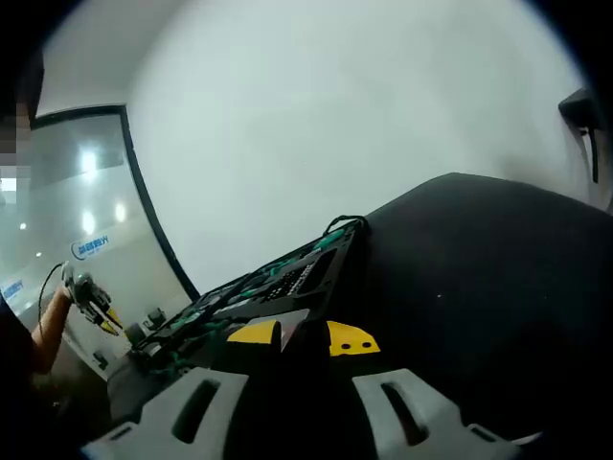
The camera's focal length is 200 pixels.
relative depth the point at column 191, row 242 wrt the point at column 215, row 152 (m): 0.204
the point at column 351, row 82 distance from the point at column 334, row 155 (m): 0.225
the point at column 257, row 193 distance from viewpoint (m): 0.657
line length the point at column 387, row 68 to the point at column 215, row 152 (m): 0.645
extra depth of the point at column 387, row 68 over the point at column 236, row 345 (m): 0.308
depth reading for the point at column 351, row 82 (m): 0.442
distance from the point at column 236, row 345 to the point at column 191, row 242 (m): 0.948
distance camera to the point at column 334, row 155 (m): 0.533
